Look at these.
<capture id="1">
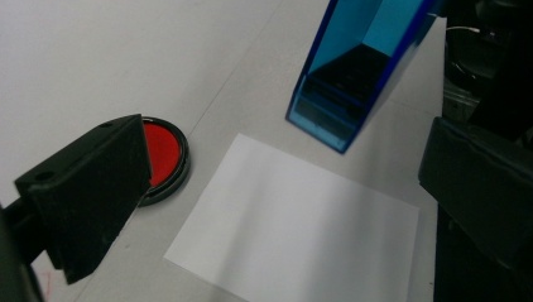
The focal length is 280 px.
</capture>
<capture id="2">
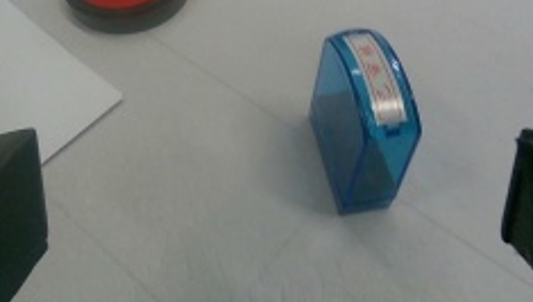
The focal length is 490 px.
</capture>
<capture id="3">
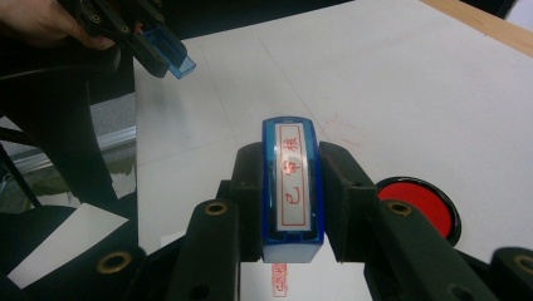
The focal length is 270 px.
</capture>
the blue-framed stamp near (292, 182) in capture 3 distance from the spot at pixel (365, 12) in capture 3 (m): 0.477
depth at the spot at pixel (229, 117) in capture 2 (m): 0.224
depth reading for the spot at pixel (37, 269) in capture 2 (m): 0.188
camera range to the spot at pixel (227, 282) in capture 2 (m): 0.188
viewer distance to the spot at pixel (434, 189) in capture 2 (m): 0.209
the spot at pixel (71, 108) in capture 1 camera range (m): 0.225
